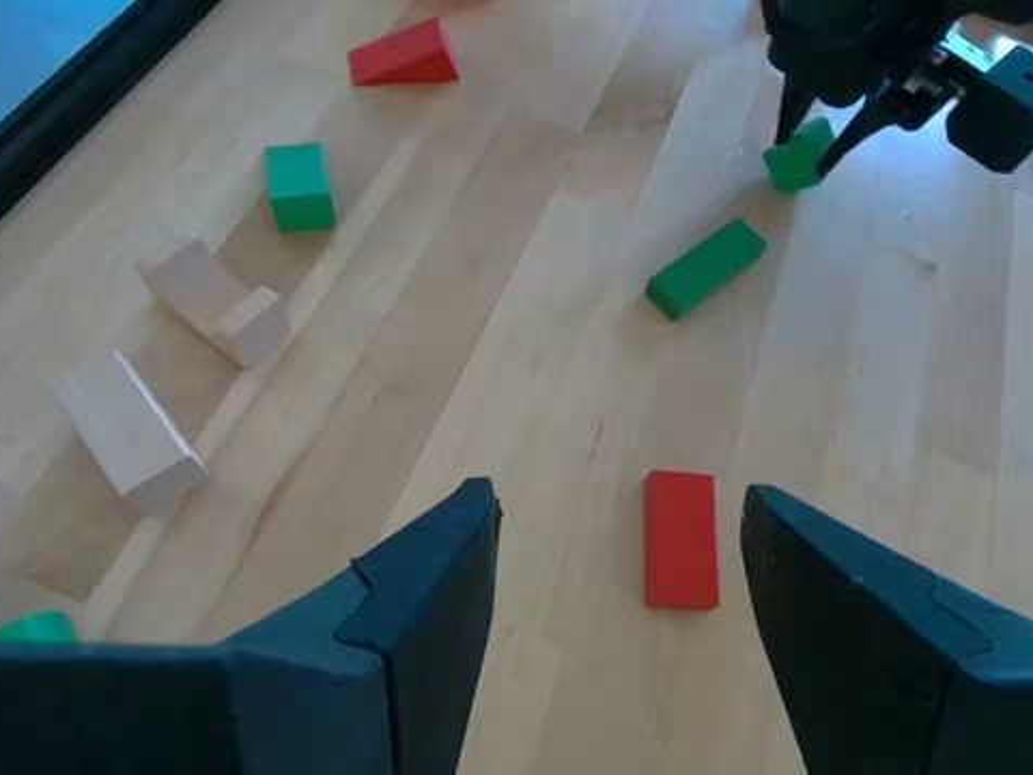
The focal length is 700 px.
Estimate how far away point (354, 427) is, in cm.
32.8
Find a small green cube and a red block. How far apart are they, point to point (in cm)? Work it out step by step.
Small green cube: pixel (790, 160), depth ≈ 42.4 cm
Red block: pixel (678, 494), depth ≈ 32.9 cm
Offset across the image ≈ 20.8 cm
Depth offset = 42.4 − 32.9 = 9.5 cm
Total distance = √(offset across the image² + depth offset²) = √(20.8² + 9.5²) = 22.9 cm
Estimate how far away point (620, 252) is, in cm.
40.1
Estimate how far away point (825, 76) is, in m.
0.353
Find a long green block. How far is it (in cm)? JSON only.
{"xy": [722, 257], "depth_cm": 39.6}
